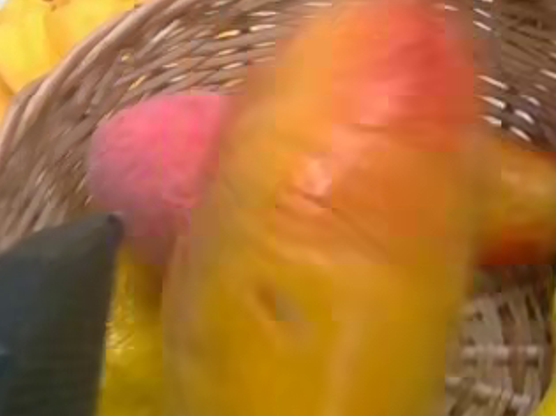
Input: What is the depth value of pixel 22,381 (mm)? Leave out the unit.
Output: 65
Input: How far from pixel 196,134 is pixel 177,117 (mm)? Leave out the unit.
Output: 10
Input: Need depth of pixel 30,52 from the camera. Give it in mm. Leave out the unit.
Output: 394
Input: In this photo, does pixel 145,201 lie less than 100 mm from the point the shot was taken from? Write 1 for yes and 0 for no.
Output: 0
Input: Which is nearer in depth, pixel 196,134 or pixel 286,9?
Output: pixel 196,134
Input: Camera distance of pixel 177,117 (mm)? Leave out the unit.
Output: 212
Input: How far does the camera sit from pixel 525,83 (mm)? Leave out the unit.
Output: 240
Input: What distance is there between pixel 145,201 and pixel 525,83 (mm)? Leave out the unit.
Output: 136
